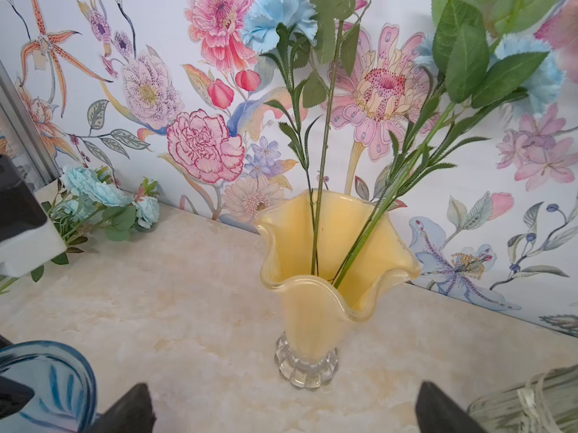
### Suppose the yellow vase stays put and the blue flower at (545, 82) is blown toward it. Would the blue flower at (545, 82) drift to the right in the photo?
no

### If sunlight bounced off a mirror at the yellow vase and landed on the blue flower at (545, 82), which way in the frame would the reflected light travel, left or right?
right

### If a loop walks image rows from top to bottom, which of the blue flower at (545, 82) or the yellow vase does it hit last?
the yellow vase

